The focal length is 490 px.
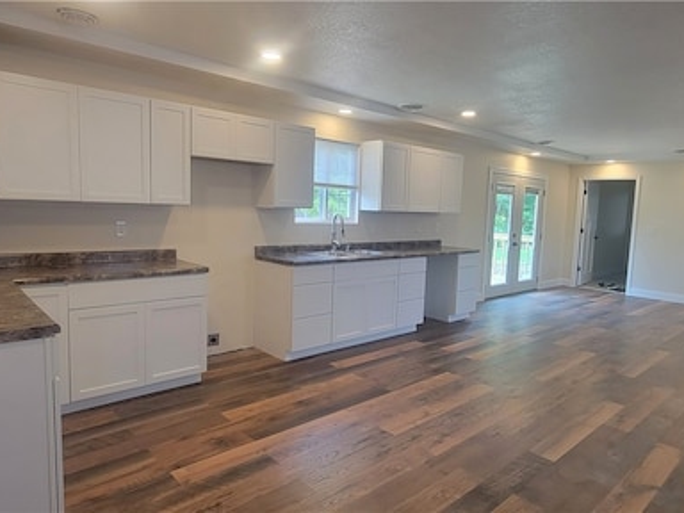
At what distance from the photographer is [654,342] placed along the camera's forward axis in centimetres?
511

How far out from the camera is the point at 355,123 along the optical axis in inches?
201

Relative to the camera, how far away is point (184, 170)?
3592 mm

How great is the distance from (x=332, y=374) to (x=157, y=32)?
2663 millimetres

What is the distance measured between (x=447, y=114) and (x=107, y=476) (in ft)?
13.9

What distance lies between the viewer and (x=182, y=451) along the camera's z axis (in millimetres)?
2649

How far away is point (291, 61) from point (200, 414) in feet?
7.89

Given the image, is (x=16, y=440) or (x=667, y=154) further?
(x=667, y=154)

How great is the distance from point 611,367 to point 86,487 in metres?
4.04

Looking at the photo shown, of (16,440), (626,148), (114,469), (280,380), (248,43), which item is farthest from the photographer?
(626,148)

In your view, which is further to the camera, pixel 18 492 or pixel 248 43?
pixel 248 43

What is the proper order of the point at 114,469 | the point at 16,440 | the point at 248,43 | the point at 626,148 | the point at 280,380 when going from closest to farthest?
the point at 16,440
the point at 114,469
the point at 248,43
the point at 280,380
the point at 626,148

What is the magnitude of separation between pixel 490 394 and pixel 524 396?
242 mm

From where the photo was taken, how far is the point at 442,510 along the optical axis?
2.21 metres

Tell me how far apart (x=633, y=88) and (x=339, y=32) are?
2428 millimetres

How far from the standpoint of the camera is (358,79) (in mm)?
3785

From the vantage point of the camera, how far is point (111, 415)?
10.0 ft

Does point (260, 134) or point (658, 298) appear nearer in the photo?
point (260, 134)

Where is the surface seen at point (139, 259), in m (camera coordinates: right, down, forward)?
(-1.52, 0.02, 3.73)

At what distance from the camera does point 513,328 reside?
18.2ft

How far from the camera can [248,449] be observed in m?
2.68

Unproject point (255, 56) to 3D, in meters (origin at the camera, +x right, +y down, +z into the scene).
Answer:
(-0.58, -1.34, 3.31)

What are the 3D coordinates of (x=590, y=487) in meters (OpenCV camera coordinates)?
(1.23, 1.14, 2.42)
